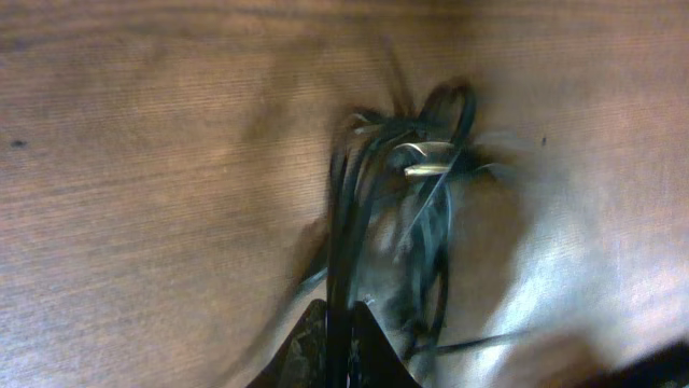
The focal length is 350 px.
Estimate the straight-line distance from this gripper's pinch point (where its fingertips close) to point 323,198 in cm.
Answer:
11.2

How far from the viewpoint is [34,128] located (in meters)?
0.154

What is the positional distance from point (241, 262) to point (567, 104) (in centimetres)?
24.7

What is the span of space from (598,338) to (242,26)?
0.367 m

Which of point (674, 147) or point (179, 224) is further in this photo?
point (674, 147)

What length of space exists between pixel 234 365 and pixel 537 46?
10.99 inches

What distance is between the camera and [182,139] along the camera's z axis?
0.174m

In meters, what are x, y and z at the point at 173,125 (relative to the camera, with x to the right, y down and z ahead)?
(-0.085, -0.034, 0.171)

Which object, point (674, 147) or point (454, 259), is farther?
point (674, 147)

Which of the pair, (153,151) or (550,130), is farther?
(550,130)

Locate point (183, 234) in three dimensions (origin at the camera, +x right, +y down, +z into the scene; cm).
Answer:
(-8.4, 2.1, 18.0)

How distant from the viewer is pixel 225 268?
0.623ft

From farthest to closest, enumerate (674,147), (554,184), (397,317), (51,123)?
(674,147), (554,184), (397,317), (51,123)

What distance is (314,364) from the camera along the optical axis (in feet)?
0.202

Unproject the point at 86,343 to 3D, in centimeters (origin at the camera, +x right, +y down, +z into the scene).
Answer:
(-13.0, 7.5, 17.3)

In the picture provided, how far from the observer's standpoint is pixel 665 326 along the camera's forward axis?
33.1 centimetres

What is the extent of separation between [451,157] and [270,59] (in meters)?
0.123

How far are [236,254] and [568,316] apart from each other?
0.270 m

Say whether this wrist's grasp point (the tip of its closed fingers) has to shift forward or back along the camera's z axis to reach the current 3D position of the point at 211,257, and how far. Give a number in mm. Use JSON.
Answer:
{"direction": "forward", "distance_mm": 92}

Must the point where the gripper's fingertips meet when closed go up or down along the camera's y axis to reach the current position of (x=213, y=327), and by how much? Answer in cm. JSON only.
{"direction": "down", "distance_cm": 4.0}

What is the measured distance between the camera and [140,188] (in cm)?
17.1

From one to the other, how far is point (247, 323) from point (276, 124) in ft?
0.371

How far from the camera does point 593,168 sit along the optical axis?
0.268 meters

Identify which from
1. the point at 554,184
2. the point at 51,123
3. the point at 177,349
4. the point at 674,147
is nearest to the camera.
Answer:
the point at 51,123

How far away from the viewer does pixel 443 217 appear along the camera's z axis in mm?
226

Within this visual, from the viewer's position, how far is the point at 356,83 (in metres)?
0.198

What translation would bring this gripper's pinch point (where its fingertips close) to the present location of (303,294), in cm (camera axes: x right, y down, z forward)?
(-2.4, 2.6, 11.2)
